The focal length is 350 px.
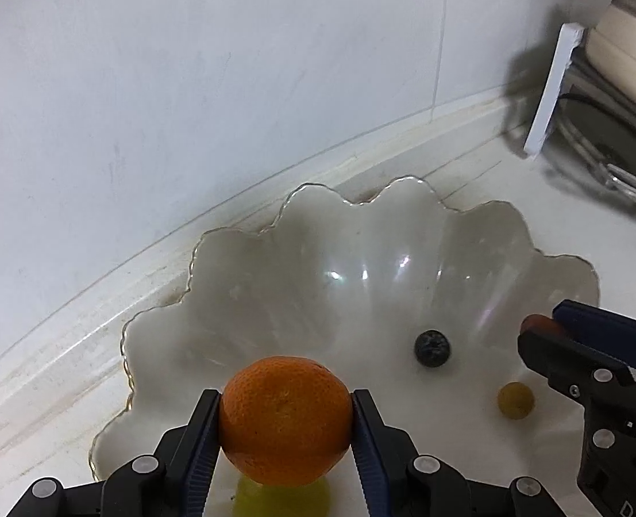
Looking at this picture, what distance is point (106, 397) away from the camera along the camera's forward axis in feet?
0.640

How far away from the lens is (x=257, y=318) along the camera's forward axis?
195mm

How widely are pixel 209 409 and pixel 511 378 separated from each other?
0.596ft

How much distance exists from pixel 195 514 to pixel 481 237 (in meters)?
0.203

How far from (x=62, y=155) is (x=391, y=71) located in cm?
21.3

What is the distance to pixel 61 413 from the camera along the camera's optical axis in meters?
0.185

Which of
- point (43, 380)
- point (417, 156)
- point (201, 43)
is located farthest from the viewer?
point (417, 156)

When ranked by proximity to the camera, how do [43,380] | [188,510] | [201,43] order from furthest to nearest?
[43,380]
[201,43]
[188,510]

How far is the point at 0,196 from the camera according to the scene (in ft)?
0.361

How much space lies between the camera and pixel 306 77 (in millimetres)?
189

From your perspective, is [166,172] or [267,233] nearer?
[166,172]

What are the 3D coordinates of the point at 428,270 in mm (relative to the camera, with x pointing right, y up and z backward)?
(69, -6, -214)

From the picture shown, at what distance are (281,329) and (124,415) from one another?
101 mm

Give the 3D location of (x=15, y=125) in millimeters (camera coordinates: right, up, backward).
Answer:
(-122, 62, -99)

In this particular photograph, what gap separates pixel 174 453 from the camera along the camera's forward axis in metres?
0.074

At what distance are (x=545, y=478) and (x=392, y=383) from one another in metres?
0.116

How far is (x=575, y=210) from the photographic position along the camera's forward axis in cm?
30.0

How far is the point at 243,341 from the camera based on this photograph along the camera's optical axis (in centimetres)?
18.9

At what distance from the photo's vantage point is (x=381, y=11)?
183 millimetres

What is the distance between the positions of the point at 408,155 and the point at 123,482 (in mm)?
288

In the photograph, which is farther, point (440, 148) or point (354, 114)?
point (440, 148)

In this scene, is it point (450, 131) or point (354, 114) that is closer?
point (354, 114)

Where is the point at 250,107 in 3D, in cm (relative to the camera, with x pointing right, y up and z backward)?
(-3.5, 8.4, -18.0)
